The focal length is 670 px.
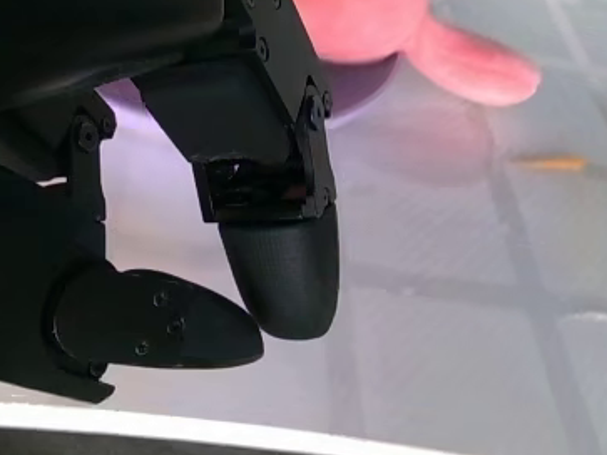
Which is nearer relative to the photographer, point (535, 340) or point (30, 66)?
point (30, 66)

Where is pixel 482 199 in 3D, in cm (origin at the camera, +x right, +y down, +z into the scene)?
(8.3, -1.3, 31.9)

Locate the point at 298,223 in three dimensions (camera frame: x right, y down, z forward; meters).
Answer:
(-0.001, -0.001, 0.126)

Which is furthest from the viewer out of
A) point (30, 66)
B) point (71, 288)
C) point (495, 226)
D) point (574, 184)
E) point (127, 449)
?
point (127, 449)

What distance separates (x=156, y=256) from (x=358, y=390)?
0.285 feet

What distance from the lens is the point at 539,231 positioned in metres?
0.315

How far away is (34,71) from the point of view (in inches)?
2.66

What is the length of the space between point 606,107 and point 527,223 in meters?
0.134

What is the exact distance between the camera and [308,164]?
4.85 inches

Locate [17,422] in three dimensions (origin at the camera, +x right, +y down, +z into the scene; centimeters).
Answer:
(-8.9, 6.1, 19.9)

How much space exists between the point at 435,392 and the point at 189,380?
3.46 inches

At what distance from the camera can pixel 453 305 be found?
0.271 m

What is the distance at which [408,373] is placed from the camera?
9.59 inches

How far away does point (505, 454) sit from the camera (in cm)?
23.4

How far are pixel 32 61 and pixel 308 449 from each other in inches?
7.23

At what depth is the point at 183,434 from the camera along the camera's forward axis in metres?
0.213

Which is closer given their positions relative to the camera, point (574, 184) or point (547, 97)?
point (574, 184)

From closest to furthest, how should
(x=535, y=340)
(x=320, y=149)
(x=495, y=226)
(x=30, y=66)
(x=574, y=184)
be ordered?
(x=30, y=66) → (x=320, y=149) → (x=535, y=340) → (x=495, y=226) → (x=574, y=184)

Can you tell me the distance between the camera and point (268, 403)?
0.220 meters

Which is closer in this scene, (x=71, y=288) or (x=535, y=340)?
(x=71, y=288)

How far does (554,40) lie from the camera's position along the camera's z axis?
443 millimetres

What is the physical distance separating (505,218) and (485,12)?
189 mm
